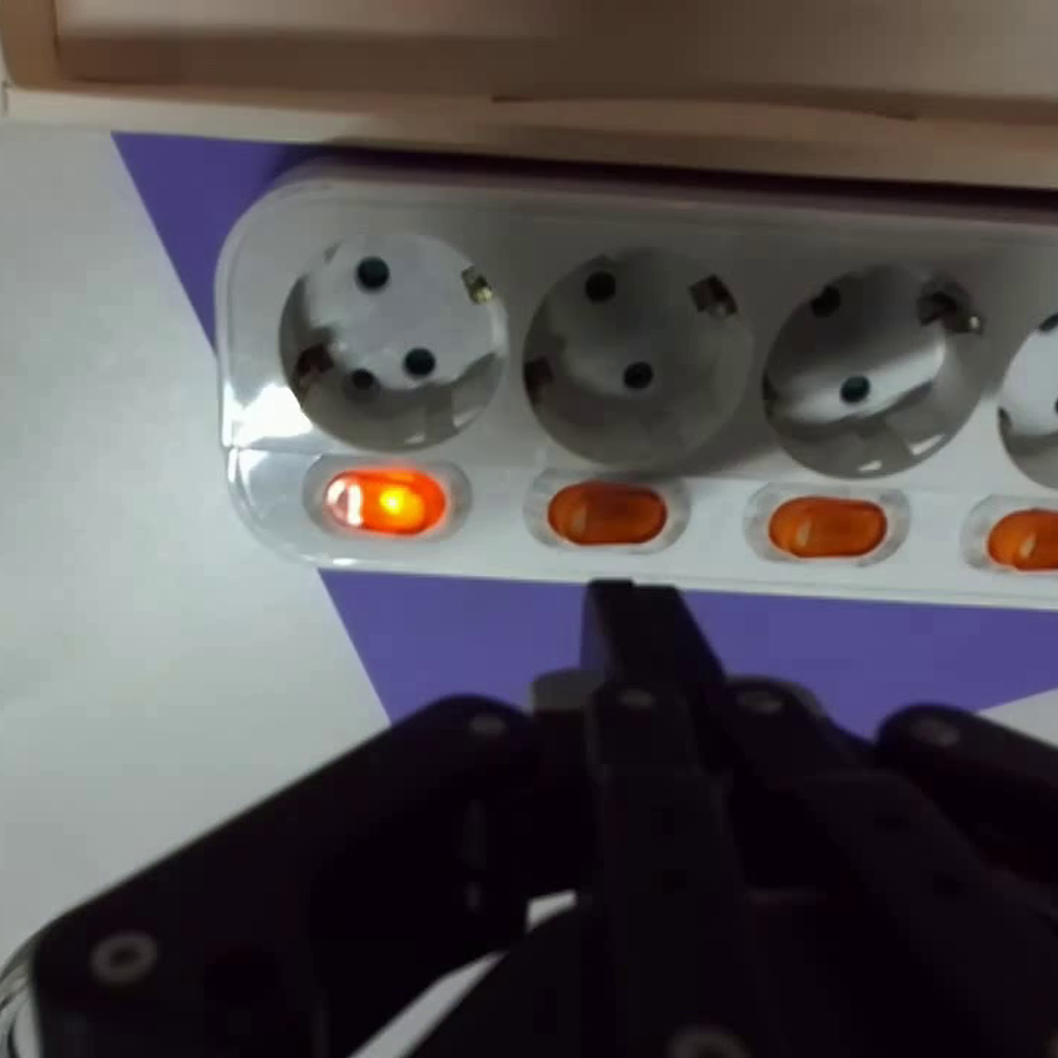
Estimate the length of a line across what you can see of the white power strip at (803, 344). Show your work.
True span ≈ 7.4 cm
Edge pixels: (790, 592), (812, 197)
Apparent span = √((812 − 790)² + (592 − 197)²) = 396 px
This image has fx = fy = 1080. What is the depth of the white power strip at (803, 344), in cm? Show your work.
Depth = focal length × true span ÷ apparent span = 1080 × 7.4 ÷ 396 = 20.2 cm
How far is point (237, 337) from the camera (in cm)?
18.8
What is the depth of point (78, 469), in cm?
23.9
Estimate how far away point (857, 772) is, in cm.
10.6
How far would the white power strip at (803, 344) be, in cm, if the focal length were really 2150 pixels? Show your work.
Depth = focal length × true span ÷ apparent span = 2150 × 7.4 ÷ 396 = 40.2 cm
